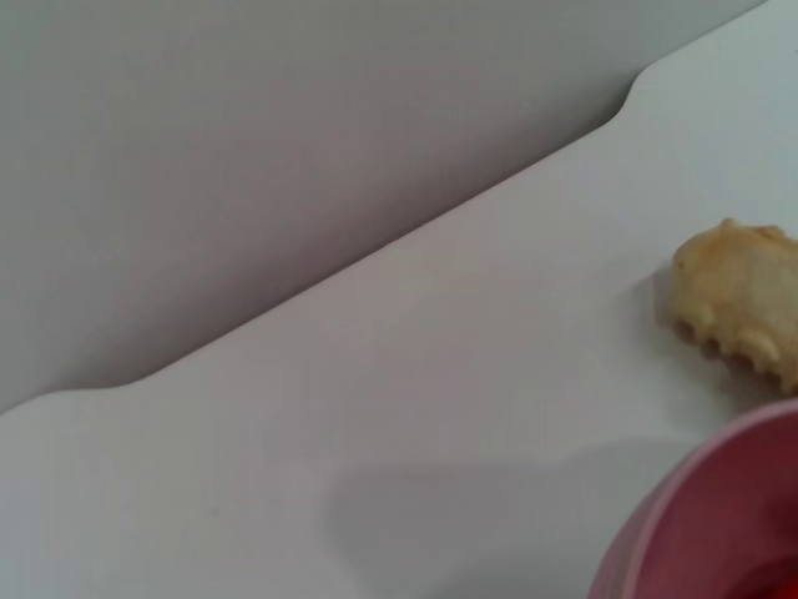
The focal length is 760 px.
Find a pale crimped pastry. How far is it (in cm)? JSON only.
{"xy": [743, 300], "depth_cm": 33.3}
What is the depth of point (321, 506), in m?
0.338
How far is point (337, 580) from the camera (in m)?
0.316
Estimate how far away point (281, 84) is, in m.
0.345
